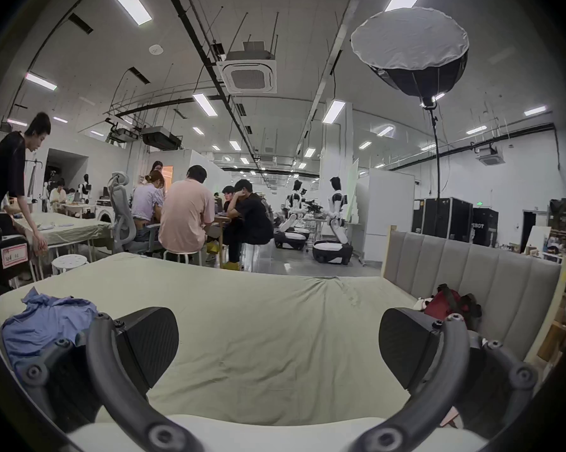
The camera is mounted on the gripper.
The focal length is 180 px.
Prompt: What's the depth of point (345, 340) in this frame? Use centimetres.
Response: 50.7 centimetres

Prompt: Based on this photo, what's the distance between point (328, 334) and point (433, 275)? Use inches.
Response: 28.1 inches

